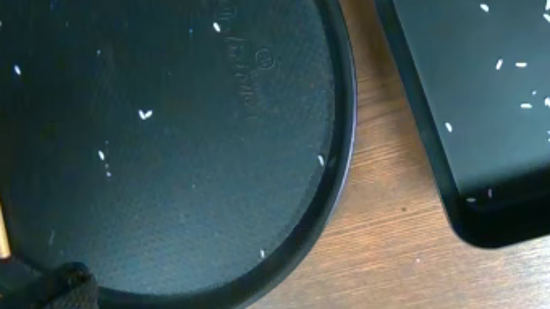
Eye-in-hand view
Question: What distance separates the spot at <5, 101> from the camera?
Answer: 16.2 in, roughly.

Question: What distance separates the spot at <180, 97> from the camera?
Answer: 14.7 in, roughly.

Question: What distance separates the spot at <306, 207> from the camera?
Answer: 14.6 in, roughly.

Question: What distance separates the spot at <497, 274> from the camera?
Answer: 14.2 in, roughly.

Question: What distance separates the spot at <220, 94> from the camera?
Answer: 14.4 in, roughly.

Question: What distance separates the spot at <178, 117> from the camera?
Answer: 14.9 in, roughly.

